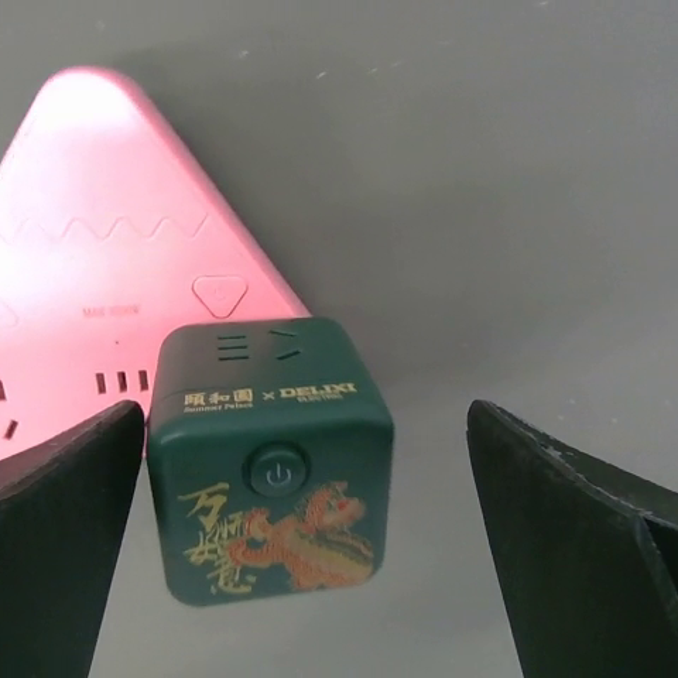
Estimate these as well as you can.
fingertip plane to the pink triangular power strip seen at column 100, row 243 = 0.039 meters.
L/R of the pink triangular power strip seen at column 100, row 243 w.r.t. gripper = Left.
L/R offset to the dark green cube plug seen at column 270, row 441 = 0.007 meters left.
